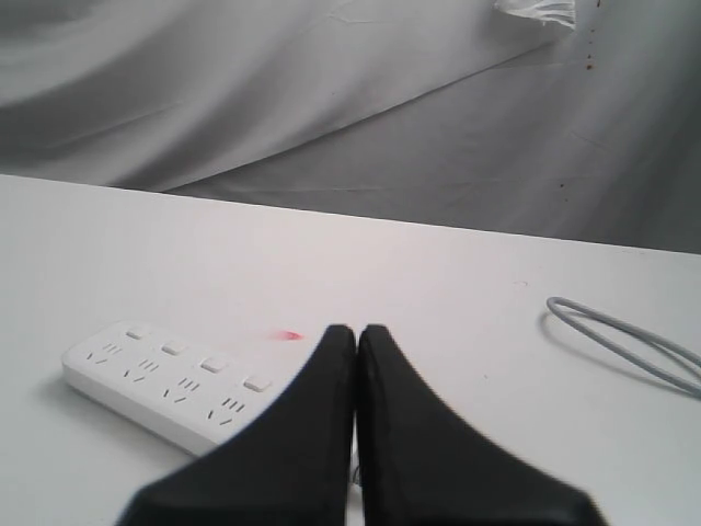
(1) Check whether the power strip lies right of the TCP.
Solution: No
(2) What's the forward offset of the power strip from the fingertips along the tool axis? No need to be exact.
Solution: 22 centimetres
